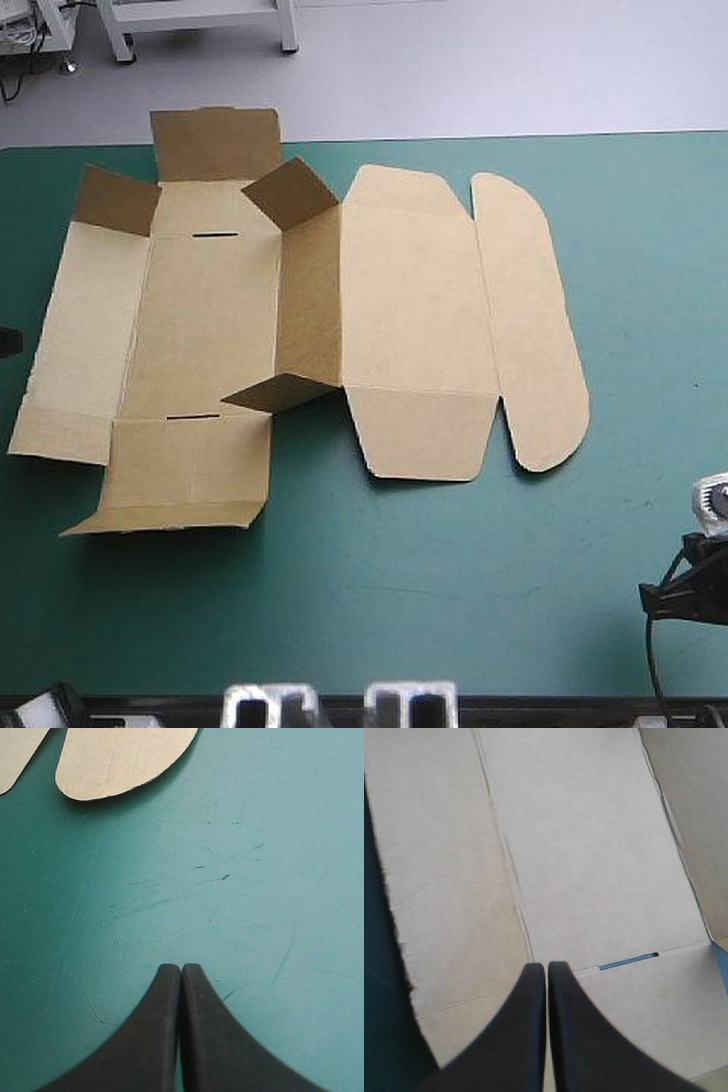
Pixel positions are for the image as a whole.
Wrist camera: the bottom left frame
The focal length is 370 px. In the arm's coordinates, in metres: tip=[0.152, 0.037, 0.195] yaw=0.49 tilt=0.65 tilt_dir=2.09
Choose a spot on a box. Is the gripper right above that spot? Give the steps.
Box: pixel (117, 758)
Where the gripper would land: (179, 997)
Gap right in the image ≈ -0.048 m
Gap up in the image ≈ 0.165 m
Image right, in the arm's axes = (cos(yaw), sin(yaw)) = (cos(0.49), sin(0.49)) = (0.882, 0.471)
Image up, in the arm's axes = (-sin(yaw), cos(yaw)) = (-0.471, 0.882)
Move = gap right × image right + gap up × image up = -0.048 × (0.882, 0.471) + 0.165 × (-0.471, 0.882) = (-0.120, 0.123) m
Goal = tip + move = (0.152, 0.037) + (-0.120, 0.123) = (0.032, 0.160) m
Distance to move = √((-0.120)² + 0.123²) = 0.172 m
Lined up (within 0.02 m)? 0.172 ≥ 0.02, so no
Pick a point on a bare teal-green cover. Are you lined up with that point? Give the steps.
Bare teal-green cover: pixel (276, 879)
Where the gripper would land: (179, 997)
Gap right in the image ≈ 0.064 m
Gap up in the image ≈ 0.079 m
Image right, in the arm's axes = (cos(yaw), sin(yaw)) = (cos(0.49), sin(0.49)) = (0.882, 0.471)
Image up, in the arm's axes = (-sin(yaw), cos(yaw)) = (-0.471, 0.882)
Move = gap right × image right + gap up × image up = 0.064 × (0.882, 0.471) + 0.079 × (-0.471, 0.882) = (0.019, 0.100) m
Goal = tip + move = (0.152, 0.037) + (0.019, 0.100) = (0.171, 0.137) m
Distance to move = √(0.019² + 0.100²) = 0.102 m
Lined up (within 0.02 m)? 0.102 ≥ 0.02, so no
